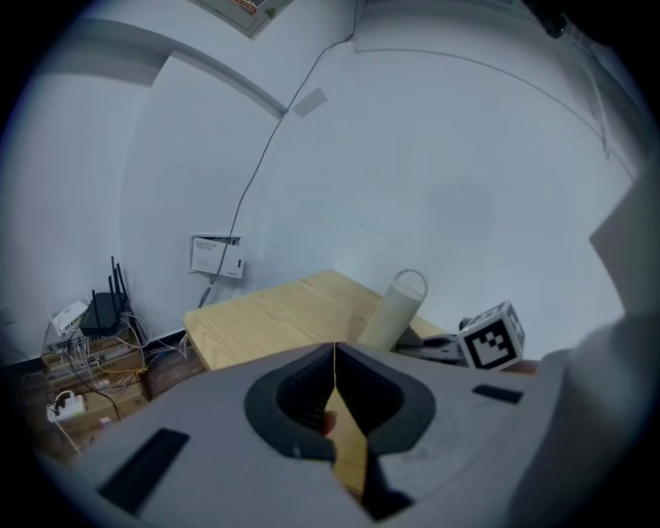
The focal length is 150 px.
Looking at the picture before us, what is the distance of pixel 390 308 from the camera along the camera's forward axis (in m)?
0.220

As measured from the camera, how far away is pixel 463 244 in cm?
47.8

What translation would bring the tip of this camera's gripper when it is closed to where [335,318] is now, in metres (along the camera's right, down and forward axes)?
(0.001, 0.087, 0.287)

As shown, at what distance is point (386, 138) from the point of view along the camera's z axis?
21.73 inches

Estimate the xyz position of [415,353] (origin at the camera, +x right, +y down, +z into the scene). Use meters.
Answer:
(0.132, 0.141, 0.212)

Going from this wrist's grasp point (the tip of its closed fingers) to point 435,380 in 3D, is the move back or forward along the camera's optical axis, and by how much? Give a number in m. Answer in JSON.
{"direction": "back", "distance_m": 0.057}

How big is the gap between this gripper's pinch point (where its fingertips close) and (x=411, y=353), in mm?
185

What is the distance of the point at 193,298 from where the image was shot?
2.372 ft

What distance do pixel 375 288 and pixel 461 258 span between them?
36.4 centimetres

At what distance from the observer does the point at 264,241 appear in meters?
0.946

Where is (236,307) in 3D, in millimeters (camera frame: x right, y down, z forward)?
(-204, 92, 296)

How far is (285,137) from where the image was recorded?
78.9 cm

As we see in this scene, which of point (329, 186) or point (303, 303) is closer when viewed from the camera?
point (303, 303)

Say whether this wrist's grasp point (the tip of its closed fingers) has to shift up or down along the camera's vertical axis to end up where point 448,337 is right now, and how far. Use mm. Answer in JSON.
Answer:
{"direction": "down", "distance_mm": 73}

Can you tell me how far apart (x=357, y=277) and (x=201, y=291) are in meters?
0.886

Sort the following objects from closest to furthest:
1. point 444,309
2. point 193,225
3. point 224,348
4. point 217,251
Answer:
1. point 224,348
2. point 444,309
3. point 193,225
4. point 217,251

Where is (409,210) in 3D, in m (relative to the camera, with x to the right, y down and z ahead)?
(0.307, -0.214, 0.559)

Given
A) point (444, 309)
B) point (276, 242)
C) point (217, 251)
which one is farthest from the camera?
point (276, 242)

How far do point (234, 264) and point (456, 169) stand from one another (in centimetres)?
113.2

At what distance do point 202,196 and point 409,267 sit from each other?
998mm

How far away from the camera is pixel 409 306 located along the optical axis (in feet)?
0.669

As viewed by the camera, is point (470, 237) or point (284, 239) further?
point (284, 239)

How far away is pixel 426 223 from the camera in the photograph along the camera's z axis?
1.755ft

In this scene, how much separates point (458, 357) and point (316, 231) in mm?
719

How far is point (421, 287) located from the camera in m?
0.569

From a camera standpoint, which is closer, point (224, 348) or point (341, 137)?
point (224, 348)

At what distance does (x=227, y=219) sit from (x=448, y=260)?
3.535 feet
